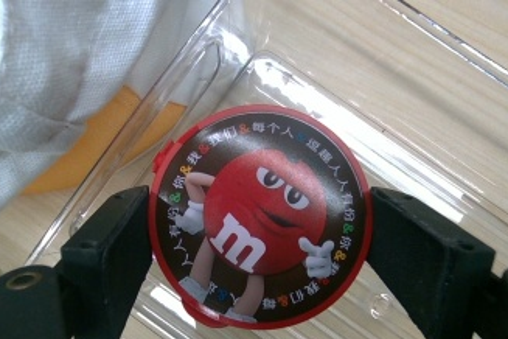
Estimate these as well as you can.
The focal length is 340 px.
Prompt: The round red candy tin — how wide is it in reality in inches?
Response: About 2 inches

